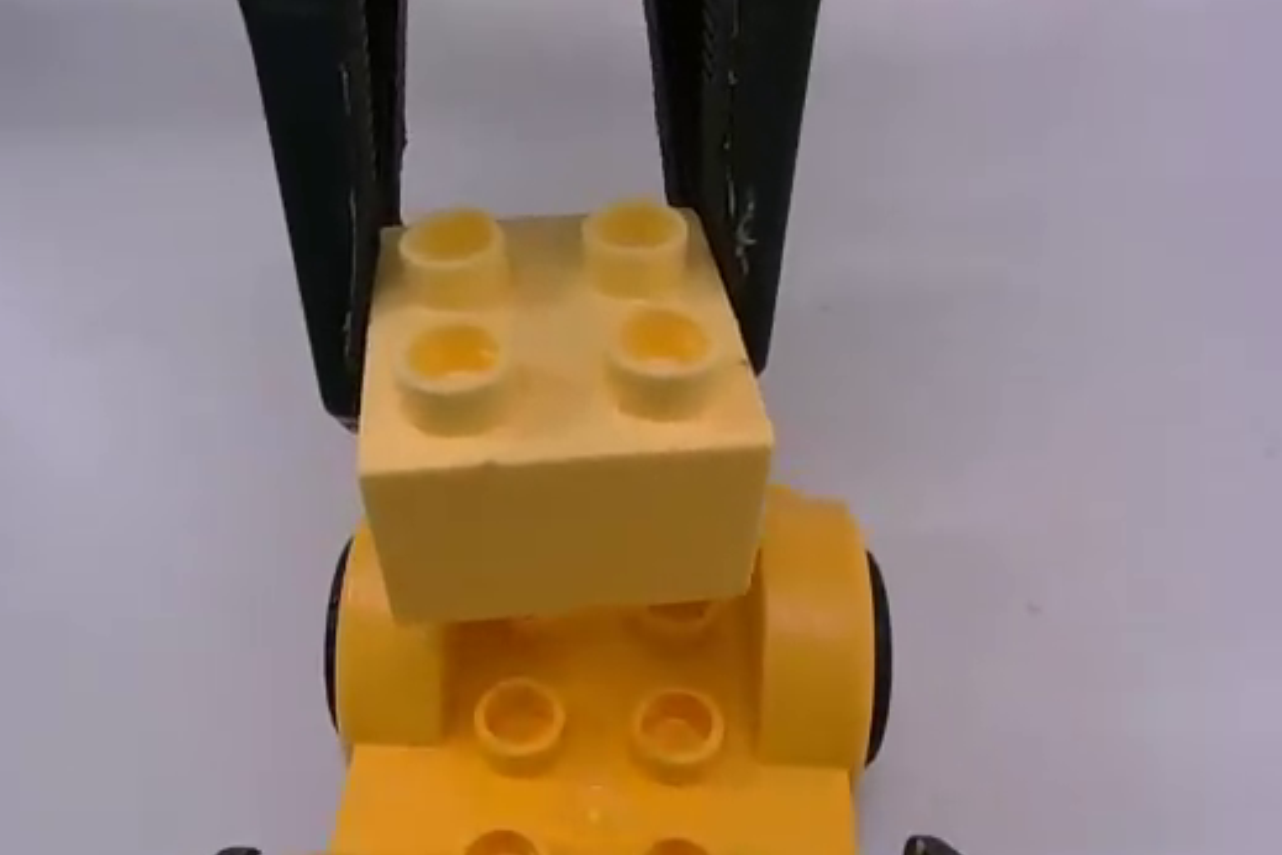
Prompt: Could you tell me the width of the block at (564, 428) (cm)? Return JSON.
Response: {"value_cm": 3.3}

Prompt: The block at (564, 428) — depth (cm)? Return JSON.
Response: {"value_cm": 7.9}

